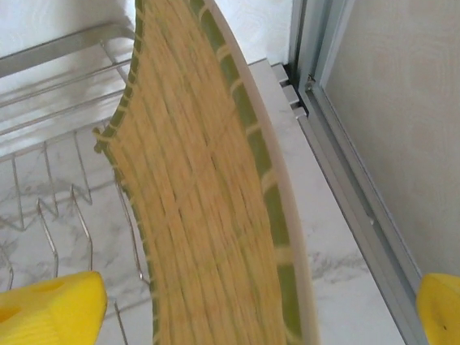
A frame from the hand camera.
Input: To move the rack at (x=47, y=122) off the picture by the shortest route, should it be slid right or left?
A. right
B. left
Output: B
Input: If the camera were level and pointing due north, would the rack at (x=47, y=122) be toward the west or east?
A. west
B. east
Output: A
